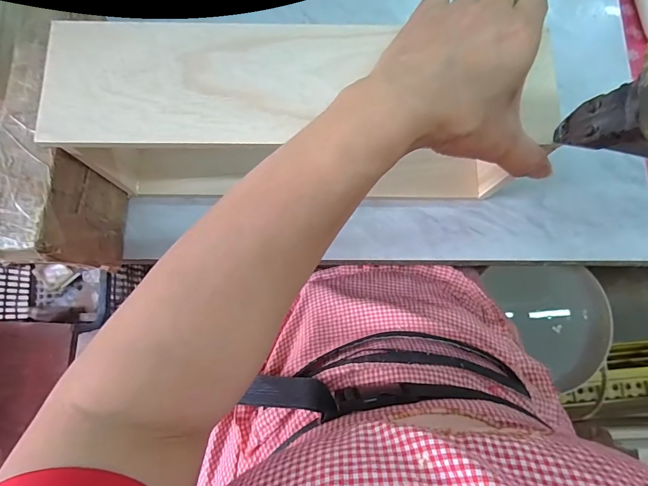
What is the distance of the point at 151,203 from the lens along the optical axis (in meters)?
0.369

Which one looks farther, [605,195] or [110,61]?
[605,195]

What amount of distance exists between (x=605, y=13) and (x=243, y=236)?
47.0 centimetres

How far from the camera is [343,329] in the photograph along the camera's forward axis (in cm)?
37.0

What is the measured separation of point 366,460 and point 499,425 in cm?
11.2

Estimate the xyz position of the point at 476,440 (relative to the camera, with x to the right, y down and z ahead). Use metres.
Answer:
(0.071, 0.092, 0.177)

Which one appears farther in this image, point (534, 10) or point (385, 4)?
point (385, 4)

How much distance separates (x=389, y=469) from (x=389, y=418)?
0.258ft

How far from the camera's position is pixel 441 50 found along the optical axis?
8.17 inches

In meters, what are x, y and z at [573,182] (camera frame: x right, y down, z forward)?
(0.247, -0.060, 0.376)

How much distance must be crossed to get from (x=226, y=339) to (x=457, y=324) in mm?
266

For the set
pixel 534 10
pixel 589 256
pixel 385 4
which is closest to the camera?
pixel 534 10

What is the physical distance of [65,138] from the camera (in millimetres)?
241

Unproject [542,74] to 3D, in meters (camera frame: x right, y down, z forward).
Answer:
(0.146, -0.113, 0.255)

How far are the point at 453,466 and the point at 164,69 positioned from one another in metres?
0.278

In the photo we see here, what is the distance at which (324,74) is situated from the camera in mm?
257

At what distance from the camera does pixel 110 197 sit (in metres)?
0.330

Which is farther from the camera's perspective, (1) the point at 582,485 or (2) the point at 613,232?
(2) the point at 613,232

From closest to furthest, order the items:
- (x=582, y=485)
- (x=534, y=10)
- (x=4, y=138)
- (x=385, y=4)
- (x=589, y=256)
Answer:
(x=582, y=485), (x=534, y=10), (x=4, y=138), (x=589, y=256), (x=385, y=4)

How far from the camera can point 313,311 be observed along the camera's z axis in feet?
1.270

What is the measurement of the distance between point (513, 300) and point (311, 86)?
0.671 metres

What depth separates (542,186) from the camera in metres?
0.371

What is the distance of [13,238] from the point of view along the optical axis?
25.1 cm
